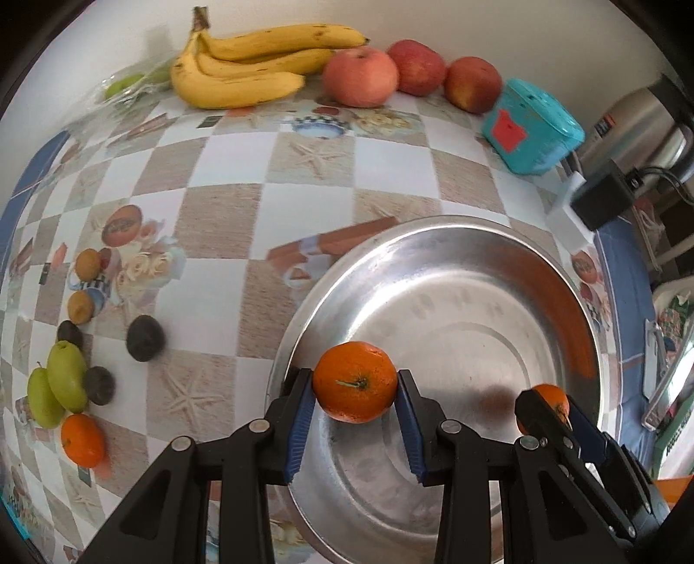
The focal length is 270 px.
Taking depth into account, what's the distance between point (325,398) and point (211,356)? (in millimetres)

84 millimetres

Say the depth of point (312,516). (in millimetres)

108 millimetres

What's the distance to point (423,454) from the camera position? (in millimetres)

67 millimetres

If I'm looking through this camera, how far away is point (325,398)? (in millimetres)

101 millimetres

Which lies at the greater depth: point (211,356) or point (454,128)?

point (454,128)

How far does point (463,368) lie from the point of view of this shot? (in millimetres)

155 millimetres

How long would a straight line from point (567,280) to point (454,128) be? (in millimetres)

191 millimetres

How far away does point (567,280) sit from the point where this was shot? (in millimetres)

144 millimetres

